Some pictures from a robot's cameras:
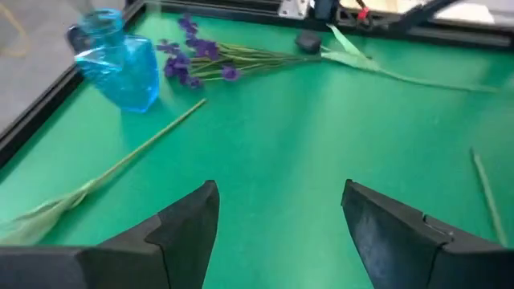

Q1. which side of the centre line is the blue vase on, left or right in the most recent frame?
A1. left

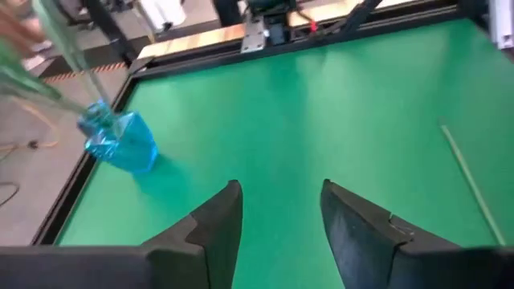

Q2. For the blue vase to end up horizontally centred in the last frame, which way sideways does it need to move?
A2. right

